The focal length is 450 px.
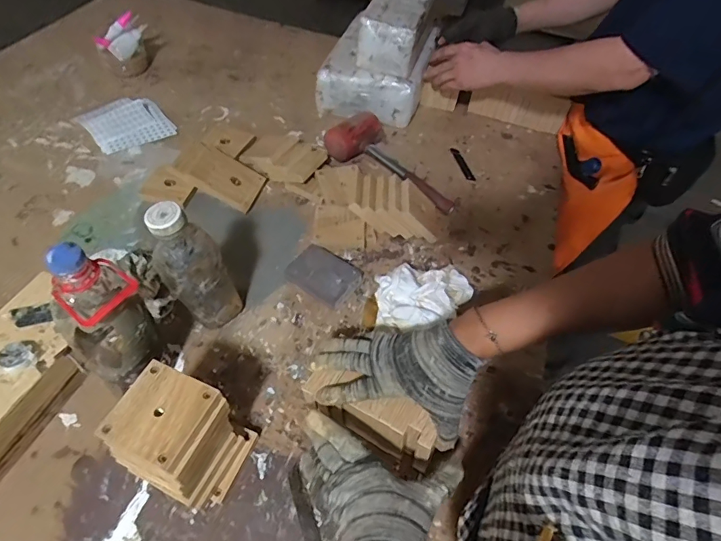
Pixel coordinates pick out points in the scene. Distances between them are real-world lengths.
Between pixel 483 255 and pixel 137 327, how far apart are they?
1.746ft

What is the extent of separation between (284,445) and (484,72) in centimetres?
76.3

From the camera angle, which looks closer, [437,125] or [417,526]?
[417,526]

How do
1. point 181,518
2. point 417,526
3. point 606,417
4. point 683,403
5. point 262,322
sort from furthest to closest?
point 262,322
point 181,518
point 417,526
point 606,417
point 683,403

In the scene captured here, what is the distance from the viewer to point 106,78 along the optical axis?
3.269 ft

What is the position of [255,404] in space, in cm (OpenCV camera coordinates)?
(-13.6, 17.3, 57.7)

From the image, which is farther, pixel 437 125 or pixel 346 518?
pixel 437 125

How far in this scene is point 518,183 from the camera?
2.929 feet

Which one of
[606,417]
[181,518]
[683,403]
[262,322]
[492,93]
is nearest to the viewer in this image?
[683,403]

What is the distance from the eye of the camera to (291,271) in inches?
27.29

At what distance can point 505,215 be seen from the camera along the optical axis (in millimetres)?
822

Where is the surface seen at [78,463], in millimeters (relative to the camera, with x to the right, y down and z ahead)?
(-334, 228, 528)

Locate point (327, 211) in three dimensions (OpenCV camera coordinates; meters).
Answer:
(-0.057, -0.102, 0.771)

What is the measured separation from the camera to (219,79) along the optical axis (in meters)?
1.029

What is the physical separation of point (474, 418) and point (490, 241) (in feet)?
1.076

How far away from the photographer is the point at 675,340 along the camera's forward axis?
10.08 inches

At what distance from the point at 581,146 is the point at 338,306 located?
680 millimetres

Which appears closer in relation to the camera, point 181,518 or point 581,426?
point 581,426

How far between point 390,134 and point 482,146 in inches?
7.95

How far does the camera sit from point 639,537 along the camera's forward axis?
0.539ft

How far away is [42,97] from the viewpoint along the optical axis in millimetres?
929

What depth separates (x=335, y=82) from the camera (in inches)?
36.47

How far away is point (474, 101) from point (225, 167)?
0.592 metres
